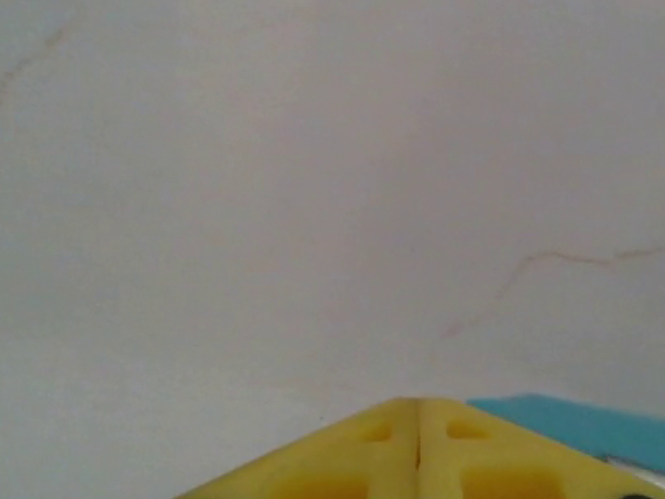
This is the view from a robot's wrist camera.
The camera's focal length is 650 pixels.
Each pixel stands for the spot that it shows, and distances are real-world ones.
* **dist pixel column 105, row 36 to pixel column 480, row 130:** 16.3 centimeters
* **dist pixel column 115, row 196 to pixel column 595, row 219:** 19.9 centimeters
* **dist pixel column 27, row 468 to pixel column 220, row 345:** 6.4 centimeters
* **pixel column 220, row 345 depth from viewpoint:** 22.7 centimeters
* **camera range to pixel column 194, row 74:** 26.7 centimeters
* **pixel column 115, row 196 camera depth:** 24.0 centimeters
